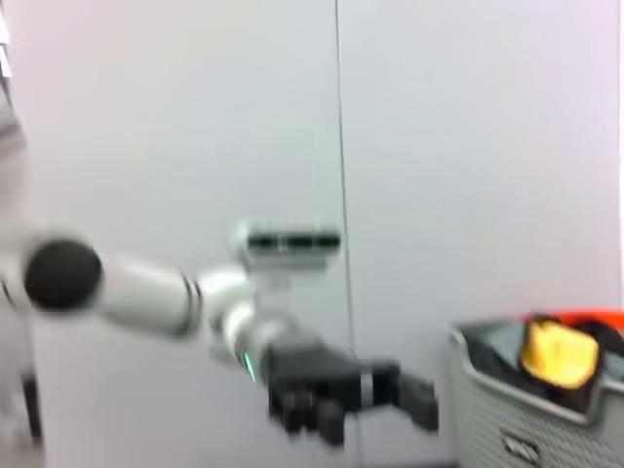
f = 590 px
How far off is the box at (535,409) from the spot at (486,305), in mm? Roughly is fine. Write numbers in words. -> Two hundred twenty-eight millimetres
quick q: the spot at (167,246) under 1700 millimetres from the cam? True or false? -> True
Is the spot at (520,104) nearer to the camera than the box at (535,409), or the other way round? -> The box at (535,409)
